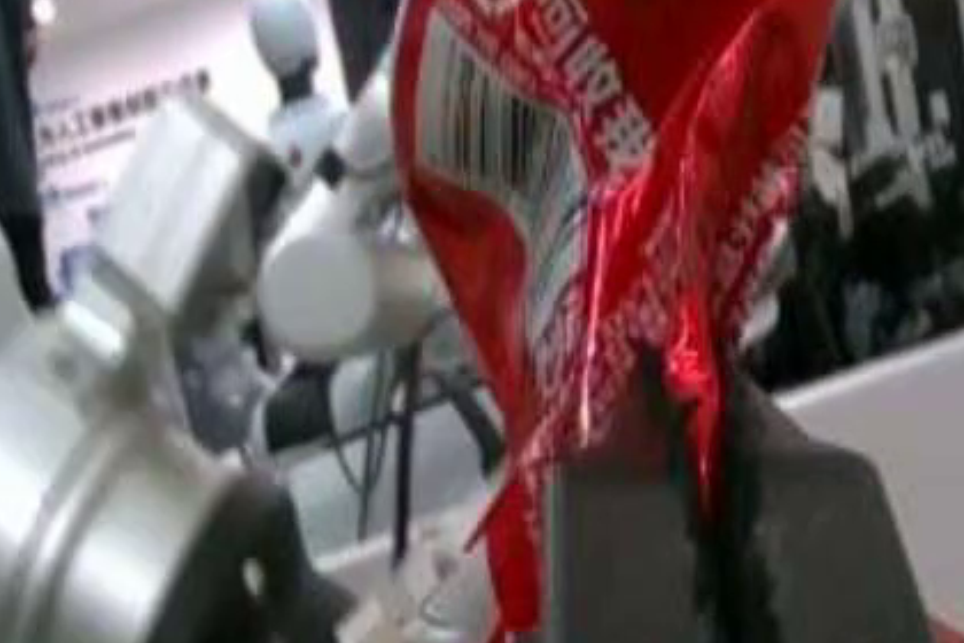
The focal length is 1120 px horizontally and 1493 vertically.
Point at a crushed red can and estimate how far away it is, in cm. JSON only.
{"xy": [613, 24], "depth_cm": 13.4}
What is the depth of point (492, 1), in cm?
13.7
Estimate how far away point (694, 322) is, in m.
0.131
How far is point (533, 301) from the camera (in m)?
0.143
